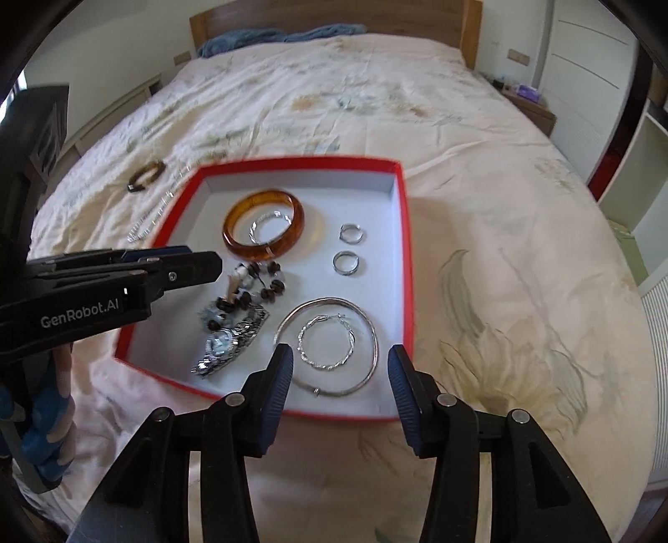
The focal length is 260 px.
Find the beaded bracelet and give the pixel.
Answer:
(254, 287)

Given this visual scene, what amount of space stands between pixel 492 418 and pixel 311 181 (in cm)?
23.4

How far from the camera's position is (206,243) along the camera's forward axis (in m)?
0.216

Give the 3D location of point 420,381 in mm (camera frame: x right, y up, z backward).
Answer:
(30, -36, -89)

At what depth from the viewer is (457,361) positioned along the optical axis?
158 mm

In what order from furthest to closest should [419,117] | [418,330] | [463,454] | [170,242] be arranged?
[419,117] > [170,242] > [418,330] > [463,454]

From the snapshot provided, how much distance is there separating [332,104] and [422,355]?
424 mm

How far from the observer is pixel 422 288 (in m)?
0.187

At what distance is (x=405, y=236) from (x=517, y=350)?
0.392ft

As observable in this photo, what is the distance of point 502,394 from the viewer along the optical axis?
0.458 ft

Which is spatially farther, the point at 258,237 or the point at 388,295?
the point at 258,237

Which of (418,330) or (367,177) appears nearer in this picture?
(418,330)

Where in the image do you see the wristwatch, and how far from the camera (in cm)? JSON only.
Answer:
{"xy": [230, 338], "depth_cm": 17.1}

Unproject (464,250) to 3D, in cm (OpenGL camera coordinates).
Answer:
(10.4, 2.9, -19.8)

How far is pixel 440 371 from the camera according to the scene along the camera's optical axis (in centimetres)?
15.7

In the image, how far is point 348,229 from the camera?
0.216 meters

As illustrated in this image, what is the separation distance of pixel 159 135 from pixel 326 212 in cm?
42.6

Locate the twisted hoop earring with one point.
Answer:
(328, 343)

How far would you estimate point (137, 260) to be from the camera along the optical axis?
0.124 m

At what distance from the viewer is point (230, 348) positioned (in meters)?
0.167
